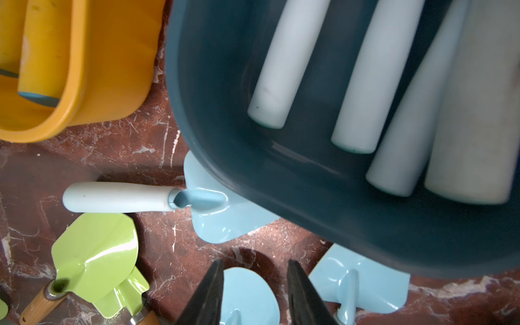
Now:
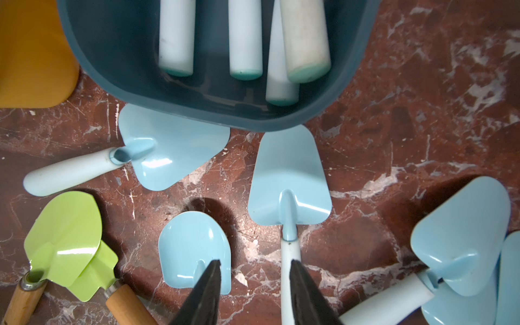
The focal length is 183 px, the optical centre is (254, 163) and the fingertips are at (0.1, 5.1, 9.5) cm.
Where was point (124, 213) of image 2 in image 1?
[163, 242]
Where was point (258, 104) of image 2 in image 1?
[349, 176]
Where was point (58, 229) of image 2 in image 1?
[90, 246]
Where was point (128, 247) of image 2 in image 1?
[161, 276]
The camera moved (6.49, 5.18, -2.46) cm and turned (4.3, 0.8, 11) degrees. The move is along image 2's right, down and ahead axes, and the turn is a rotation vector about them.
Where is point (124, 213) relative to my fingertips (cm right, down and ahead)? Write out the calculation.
Match in image 1: (163, 242)
Lens distortion: small
With the camera's turn undone = (163, 242) rotated by (-4.3, -0.8, -11) degrees = (175, 277)
Disparity in y = 277 − 213 = 64 px
Pixels from centre = 277 − 163 = 114 px
Depth = (focal length × move down − pixels from centre × move ahead) ÷ disparity = (183 × 5.18 − 114 × (-2.46)) ÷ 64 = (947.94 − (-280.44)) ÷ 64 = 1228.38 ÷ 64 = 19.2 cm
Right of the camera ≈ -13.8 cm
Down from the camera ≈ 4.9 cm
Offset = (right, down, depth) − fingertips = (-13.8, 4.9, 19.2) − (0.1, 5.1, 9.5) = (-13.9, -0.2, 9.7) cm
If I closed now, would that point be between the fingertips? no
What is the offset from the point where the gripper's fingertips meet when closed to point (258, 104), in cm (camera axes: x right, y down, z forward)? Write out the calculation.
Match in image 1: (349, 176)
Lens distortion: small
With the camera's turn undone = (349, 176) rotated by (-4.3, -0.8, -11) degrees = (348, 172)
Disparity in x = 348 − 258 = 90 px
Pixels from centre = 348 − 254 = 94 px
Depth = (focal length × move right − pixels from centre × move ahead) ÷ disparity = (183 × 6.49 − 94 × (-2.46)) ÷ 90 = (1187.67 − (-231.24)) ÷ 90 = 1418.91 ÷ 90 = 15.8 cm
Right of the camera ≈ 0.3 cm
Down from the camera ≈ -4.7 cm
Offset = (right, down, depth) − fingertips = (0.3, -4.7, 15.8) − (0.1, 5.1, 9.5) = (0.2, -9.8, 6.3) cm
If I closed now, would that point be between the fingertips? no
